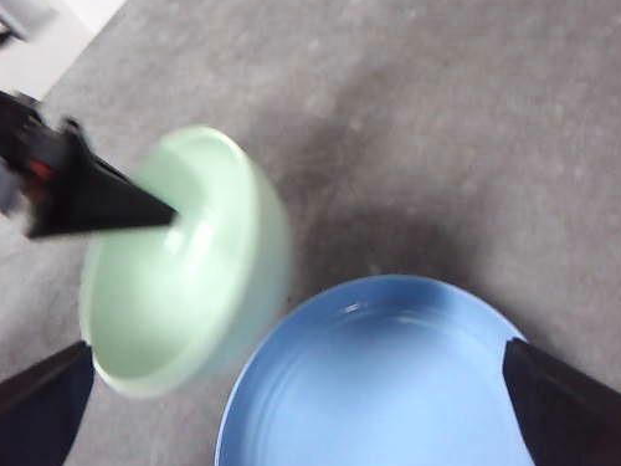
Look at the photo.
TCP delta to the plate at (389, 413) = right: 53 millimetres, then down: 153 millimetres, then forward: 165 millimetres
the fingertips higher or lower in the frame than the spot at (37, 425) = higher
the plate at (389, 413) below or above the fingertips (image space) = below
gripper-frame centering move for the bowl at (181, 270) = left: 77 millimetres, then down: 91 millimetres
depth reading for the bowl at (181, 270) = 370 millimetres
